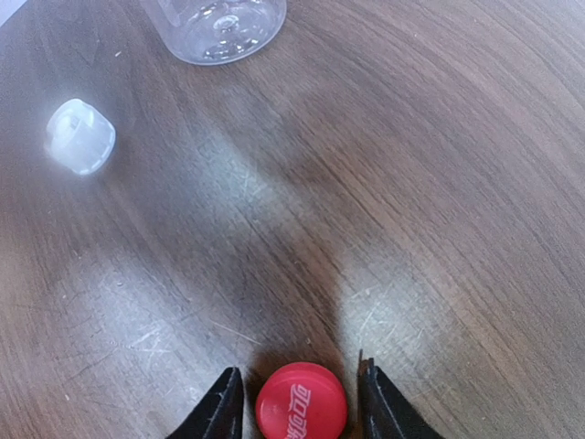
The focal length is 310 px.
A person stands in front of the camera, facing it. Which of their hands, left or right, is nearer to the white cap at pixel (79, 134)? Right
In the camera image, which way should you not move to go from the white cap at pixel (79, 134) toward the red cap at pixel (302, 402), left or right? Left
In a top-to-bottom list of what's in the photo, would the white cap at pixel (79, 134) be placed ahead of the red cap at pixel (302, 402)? Yes
